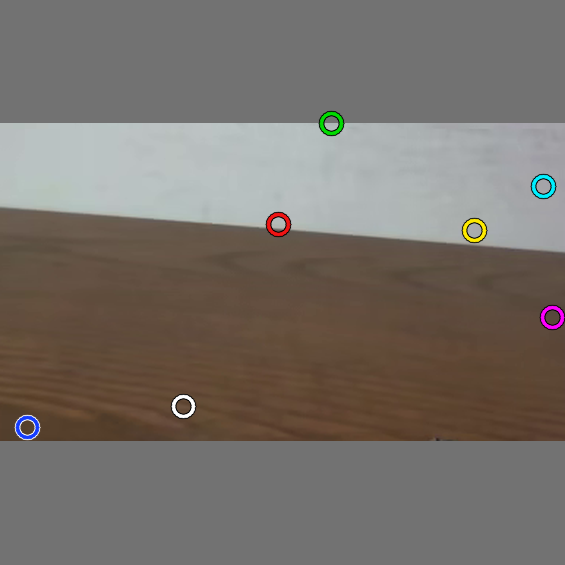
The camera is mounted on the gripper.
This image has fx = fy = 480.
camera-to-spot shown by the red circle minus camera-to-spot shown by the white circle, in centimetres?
Approx. 29.4 centimeters

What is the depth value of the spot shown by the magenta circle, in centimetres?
Approx. 51.2 centimeters

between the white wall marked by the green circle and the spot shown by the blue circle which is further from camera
The white wall marked by the green circle

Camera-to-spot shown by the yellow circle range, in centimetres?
Approx. 64.2 centimeters

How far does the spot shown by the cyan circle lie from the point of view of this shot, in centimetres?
Approx. 61.8 centimeters

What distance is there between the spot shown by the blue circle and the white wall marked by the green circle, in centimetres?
Approx. 45.0 centimeters

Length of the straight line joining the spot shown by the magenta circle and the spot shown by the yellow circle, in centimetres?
Approx. 16.6 centimeters

